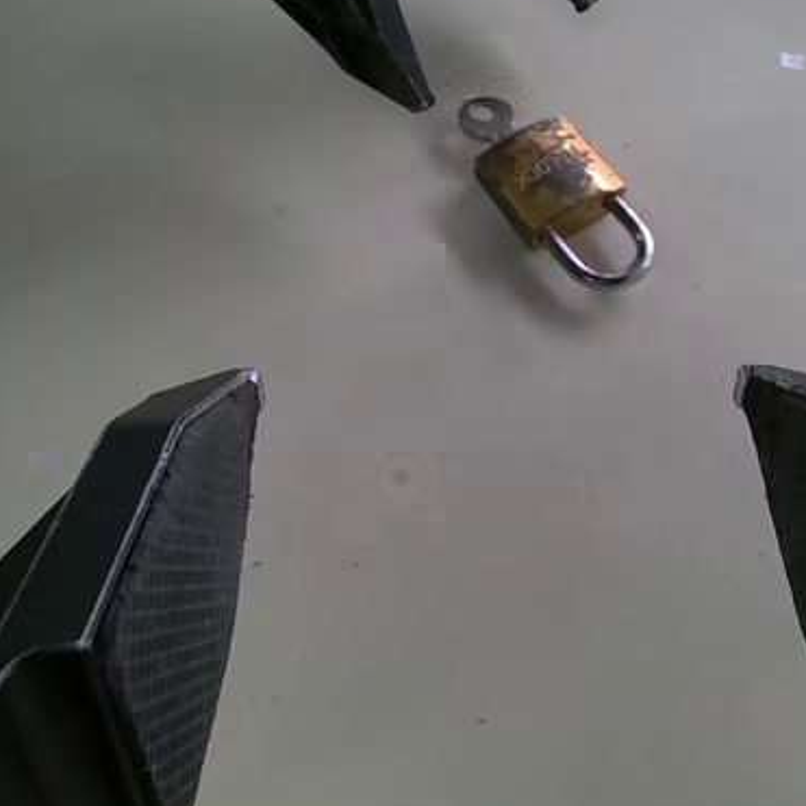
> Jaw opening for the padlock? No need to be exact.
1 inch
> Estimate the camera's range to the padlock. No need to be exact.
7 inches
